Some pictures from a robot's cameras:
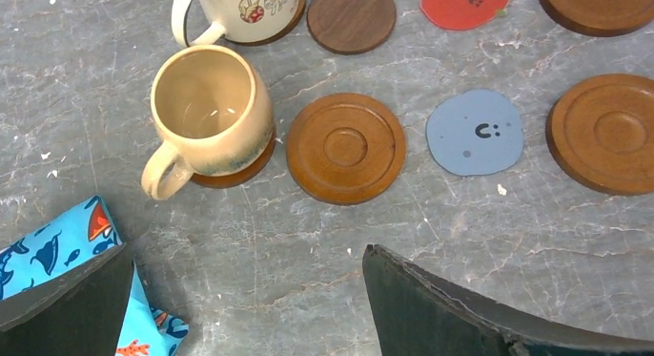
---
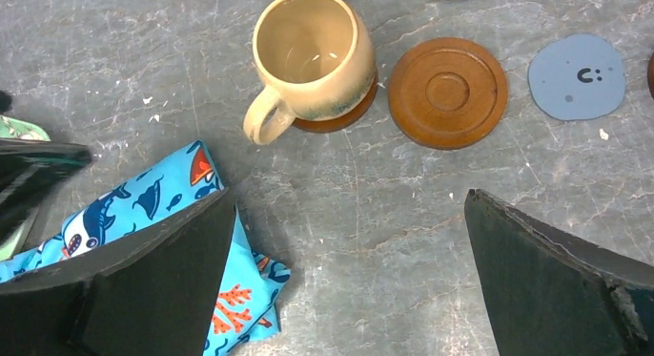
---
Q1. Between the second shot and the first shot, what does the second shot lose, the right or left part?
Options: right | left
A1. right

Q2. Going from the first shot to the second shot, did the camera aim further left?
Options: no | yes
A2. yes

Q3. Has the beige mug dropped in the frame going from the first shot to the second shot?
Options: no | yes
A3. no

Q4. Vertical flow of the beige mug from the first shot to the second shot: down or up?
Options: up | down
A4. up

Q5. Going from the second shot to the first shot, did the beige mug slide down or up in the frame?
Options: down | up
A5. down

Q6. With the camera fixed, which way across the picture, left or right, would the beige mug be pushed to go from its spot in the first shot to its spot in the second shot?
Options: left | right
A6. right

